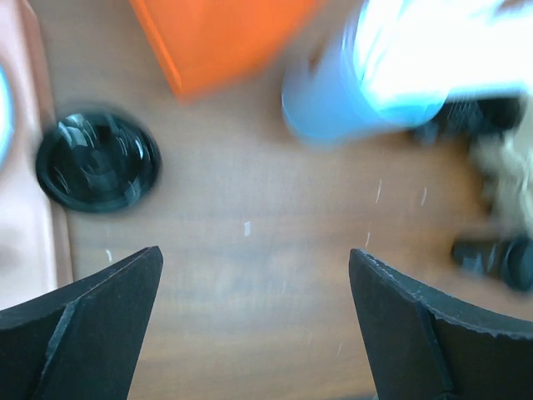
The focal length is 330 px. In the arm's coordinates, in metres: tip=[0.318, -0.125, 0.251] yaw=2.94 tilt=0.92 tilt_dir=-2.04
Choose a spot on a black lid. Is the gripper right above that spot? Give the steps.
Black lid: pixel (98, 162)
Spot straight below the gripper: (193, 231)
Gap right in the picture ≈ -0.088 m
Gap up in the picture ≈ 0.063 m
Picture right, in the arm's axes = (cos(yaw), sin(yaw)) = (cos(2.94), sin(2.94)) = (-0.980, 0.200)
Picture up, in the arm's axes = (-sin(yaw), cos(yaw)) = (-0.200, -0.980)
Move = gap right × picture right + gap up × picture up = -0.088 × (-0.980, 0.200) + 0.063 × (-0.200, -0.980) = (0.074, -0.079) m
Target = tip + move = (0.318, -0.125) + (0.074, -0.079) = (0.392, -0.204) m
Distance to move = √(0.074² + (-0.079)²) = 0.108 m
Lined up (within 0.02 m)? 0.108 ≥ 0.02, so no
